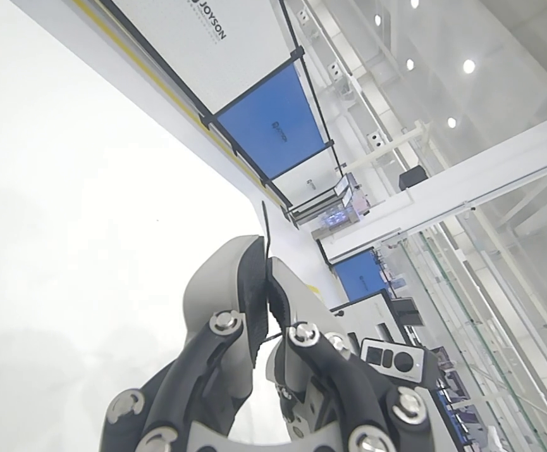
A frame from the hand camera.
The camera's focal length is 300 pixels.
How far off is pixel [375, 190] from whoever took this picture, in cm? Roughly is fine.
520 cm.
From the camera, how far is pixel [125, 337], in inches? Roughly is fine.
9 in.
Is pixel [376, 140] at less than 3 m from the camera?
No.
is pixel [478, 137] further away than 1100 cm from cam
No.
